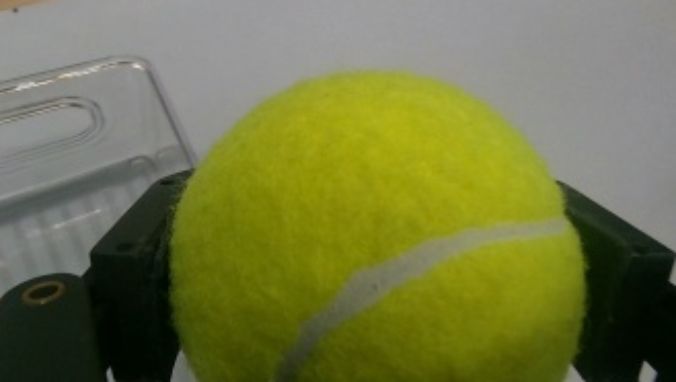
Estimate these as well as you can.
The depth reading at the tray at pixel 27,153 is 194 mm.
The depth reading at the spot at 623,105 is 346 mm.
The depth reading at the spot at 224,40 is 267 mm.
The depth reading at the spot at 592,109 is 335 mm.
